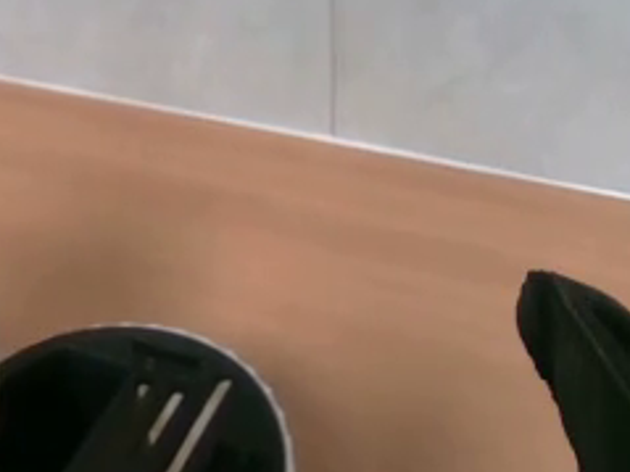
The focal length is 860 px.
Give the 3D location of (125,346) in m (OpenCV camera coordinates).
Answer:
(-0.085, 0.050, 0.380)

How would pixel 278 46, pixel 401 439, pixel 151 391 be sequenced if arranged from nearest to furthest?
pixel 151 391, pixel 401 439, pixel 278 46

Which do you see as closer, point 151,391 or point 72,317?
point 151,391

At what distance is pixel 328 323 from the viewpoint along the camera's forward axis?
68.8 centimetres

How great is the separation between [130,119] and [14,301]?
0.961 feet

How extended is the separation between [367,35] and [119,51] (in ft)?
0.893

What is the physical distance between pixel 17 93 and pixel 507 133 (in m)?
0.552

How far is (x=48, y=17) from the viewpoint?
2.979 feet

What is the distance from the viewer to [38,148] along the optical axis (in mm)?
892

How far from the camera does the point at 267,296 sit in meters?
0.715

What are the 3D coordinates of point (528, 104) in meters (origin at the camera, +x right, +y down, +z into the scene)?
(0.168, -0.106, 0.764)

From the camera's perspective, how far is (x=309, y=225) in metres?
0.791

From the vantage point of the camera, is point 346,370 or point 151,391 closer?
point 151,391

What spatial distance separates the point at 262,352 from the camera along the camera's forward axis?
663 millimetres

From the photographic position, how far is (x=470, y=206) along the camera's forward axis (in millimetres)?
796

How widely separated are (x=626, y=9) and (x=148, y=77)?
446 millimetres

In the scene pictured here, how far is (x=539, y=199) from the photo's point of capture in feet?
2.616

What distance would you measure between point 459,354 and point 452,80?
0.811 ft

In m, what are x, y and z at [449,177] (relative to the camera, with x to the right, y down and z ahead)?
(0.116, -0.051, 0.827)

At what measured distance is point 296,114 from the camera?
0.862 metres

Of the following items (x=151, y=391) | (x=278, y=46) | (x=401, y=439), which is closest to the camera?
(x=151, y=391)

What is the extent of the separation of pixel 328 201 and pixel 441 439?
283 mm
